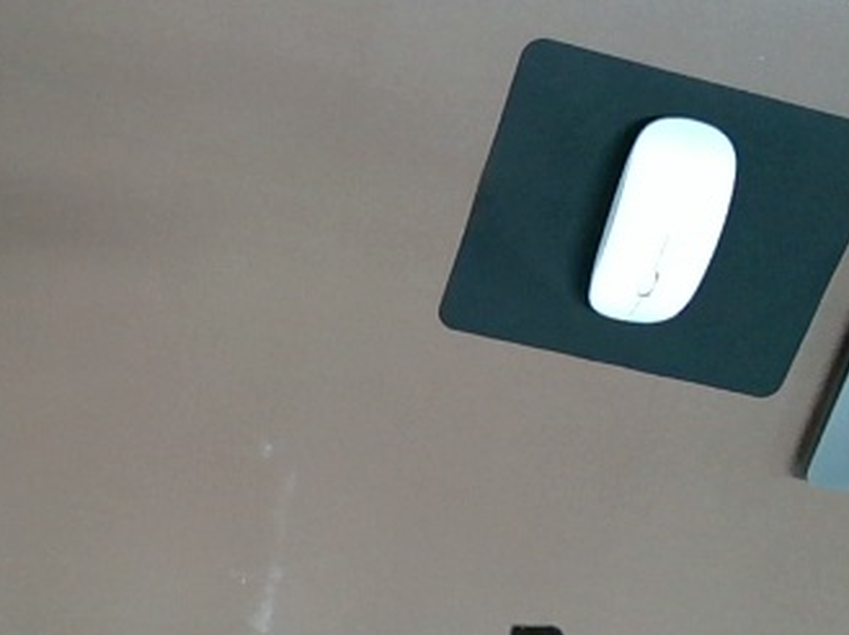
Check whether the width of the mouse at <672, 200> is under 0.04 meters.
No.

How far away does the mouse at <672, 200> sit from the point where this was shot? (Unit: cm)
51.0 centimeters.

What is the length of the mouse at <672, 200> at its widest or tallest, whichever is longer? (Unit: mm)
110 millimeters.

